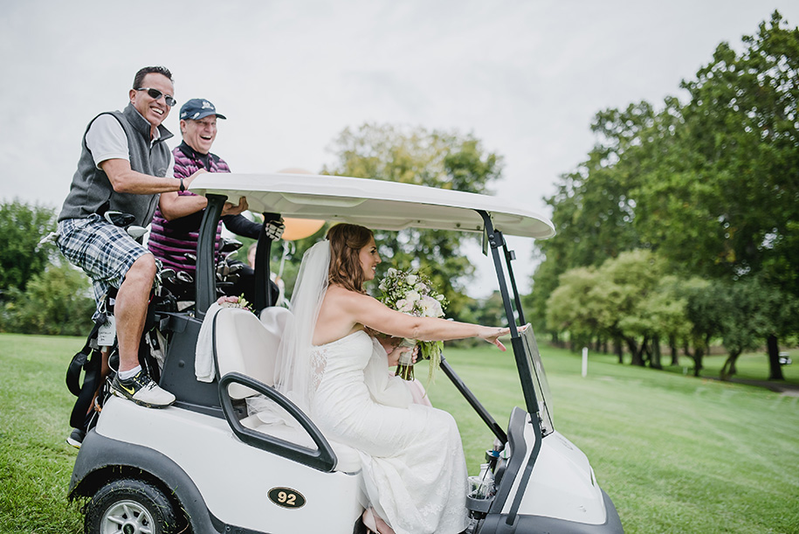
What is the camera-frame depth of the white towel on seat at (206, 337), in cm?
266.6
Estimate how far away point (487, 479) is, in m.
2.859
